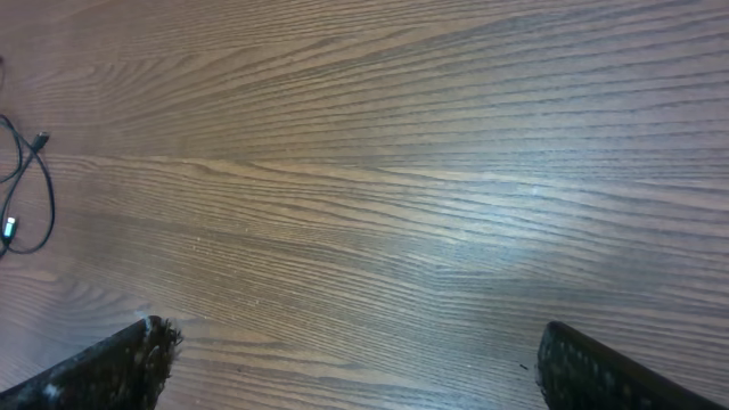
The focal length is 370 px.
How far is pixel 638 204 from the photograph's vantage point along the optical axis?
23.4 cm

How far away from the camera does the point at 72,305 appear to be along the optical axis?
46.7 cm

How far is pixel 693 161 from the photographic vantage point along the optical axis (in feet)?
0.737

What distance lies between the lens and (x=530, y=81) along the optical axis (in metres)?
0.267

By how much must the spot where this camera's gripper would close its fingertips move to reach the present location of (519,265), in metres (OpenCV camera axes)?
(0.111, 0.009, 0.165)

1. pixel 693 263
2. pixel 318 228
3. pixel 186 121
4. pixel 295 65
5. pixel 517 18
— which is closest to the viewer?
pixel 693 263

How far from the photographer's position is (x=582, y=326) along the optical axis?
0.789ft

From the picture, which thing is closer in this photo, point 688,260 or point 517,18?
point 688,260

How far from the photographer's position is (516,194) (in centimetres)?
26.4

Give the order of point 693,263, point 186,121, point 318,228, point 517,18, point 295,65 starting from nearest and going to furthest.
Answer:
1. point 693,263
2. point 517,18
3. point 318,228
4. point 295,65
5. point 186,121

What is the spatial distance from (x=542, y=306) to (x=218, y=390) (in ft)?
1.006

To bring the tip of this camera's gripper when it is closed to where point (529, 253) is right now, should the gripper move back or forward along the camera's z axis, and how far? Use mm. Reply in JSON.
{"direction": "forward", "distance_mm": 163}

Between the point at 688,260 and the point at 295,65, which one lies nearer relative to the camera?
the point at 688,260

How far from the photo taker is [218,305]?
368 millimetres

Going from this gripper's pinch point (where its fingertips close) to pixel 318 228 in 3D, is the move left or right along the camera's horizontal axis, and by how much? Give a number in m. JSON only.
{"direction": "left", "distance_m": 0.038}

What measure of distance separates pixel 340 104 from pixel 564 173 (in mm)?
189

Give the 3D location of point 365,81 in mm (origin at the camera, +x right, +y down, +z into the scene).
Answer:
(3, -106, 323)

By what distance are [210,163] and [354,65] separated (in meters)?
0.184

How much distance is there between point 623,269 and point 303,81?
296 mm

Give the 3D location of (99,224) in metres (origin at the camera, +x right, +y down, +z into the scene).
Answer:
(-0.327, 0.027, 0.459)

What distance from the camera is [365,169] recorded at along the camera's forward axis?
31.5 centimetres

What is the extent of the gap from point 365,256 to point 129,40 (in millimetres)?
423

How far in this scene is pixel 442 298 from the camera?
27.9 cm

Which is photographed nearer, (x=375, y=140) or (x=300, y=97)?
(x=375, y=140)

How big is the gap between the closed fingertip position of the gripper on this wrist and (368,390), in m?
0.233

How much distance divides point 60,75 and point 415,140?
21.41 inches

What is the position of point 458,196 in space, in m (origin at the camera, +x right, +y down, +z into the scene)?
(0.073, -0.005, 0.281)
